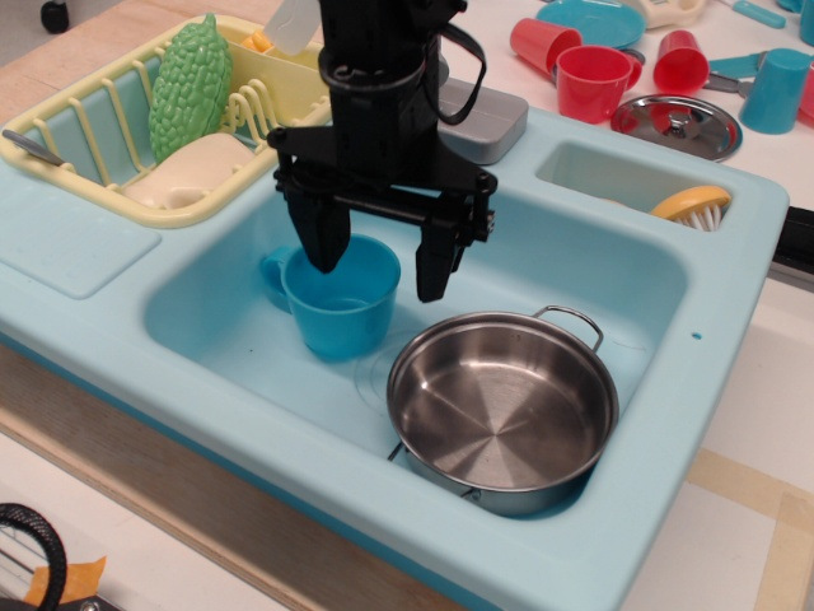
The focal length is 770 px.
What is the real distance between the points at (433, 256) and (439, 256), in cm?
0.3
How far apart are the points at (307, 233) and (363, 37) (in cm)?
10.5
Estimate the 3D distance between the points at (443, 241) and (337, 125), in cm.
6.3
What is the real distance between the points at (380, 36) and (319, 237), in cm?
10.9
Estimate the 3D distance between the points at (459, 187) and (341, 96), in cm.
5.8
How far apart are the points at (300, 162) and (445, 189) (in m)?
0.07
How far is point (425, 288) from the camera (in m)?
0.34
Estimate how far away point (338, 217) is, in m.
0.36
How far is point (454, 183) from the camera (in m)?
0.31
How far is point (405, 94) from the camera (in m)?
0.29
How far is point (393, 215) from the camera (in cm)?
33.4
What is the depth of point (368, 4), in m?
0.26
